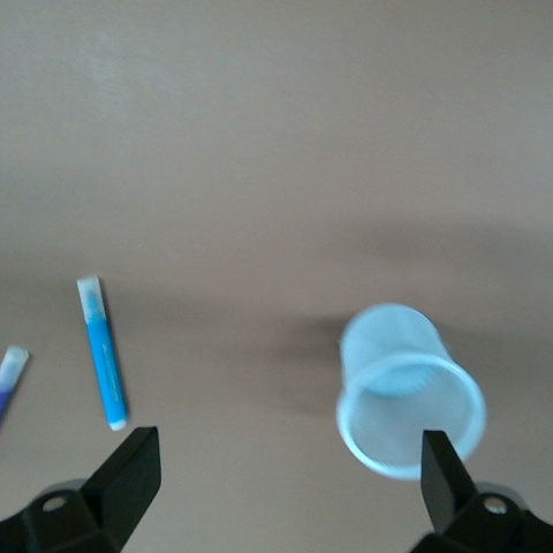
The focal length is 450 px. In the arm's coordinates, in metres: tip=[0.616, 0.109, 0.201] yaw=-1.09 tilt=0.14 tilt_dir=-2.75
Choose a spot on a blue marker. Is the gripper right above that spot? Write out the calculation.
Blue marker: at (90, 294)
Where the gripper would land: (312, 289)
Error right in the picture ~ -0.178 m
Error up in the picture ~ 0.000 m
Picture right, in the arm's axes = (cos(yaw), sin(yaw)) = (cos(-1.09), sin(-1.09)) = (0.462, -0.887)
Picture up, in the arm's axes = (-sin(yaw), cos(yaw)) = (0.887, 0.462)
Move = error right * picture right + error up * picture up = -0.178 * (0.462, -0.887) + 0.000 * (0.887, 0.462) = (-0.082, 0.158) m
Target = tip + move = (0.616, 0.109) + (-0.082, 0.158) = (0.534, 0.267) m
Distance to move = sqrt((-0.082)**2 + 0.158**2) = 0.178 m
Lined up (within 0.02 m)? 0.178 >= 0.02, so no
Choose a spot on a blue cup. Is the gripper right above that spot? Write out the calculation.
Blue cup: at (406, 388)
Where the gripper would land: (312, 289)
Error right in the picture ~ 0.076 m
Error up in the picture ~ -0.085 m
Picture right, in the arm's axes = (cos(yaw), sin(yaw)) = (cos(-1.09), sin(-1.09)) = (0.462, -0.887)
Picture up, in the arm's axes = (-sin(yaw), cos(yaw)) = (0.887, 0.462)
Move = error right * picture right + error up * picture up = 0.076 * (0.462, -0.887) + (-0.085) * (0.887, 0.462) = (-0.040, -0.107) m
Target = tip + move = (0.616, 0.109) + (-0.040, -0.107) = (0.576, 0.002) m
Distance to move = sqrt((-0.040)**2 + (-0.107)**2) = 0.114 m
Lined up (within 0.02 m)? 0.114 >= 0.02, so no
